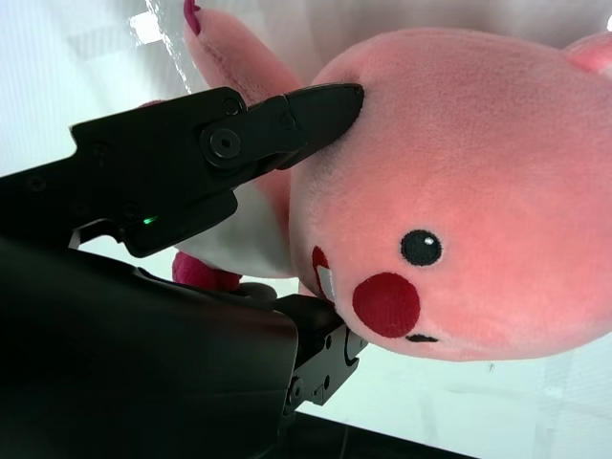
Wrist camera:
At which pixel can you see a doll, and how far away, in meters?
column 459, row 183, 0.104 m
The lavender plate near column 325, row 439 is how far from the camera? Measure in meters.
No lavender plate visible.
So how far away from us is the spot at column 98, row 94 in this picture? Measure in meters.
0.225
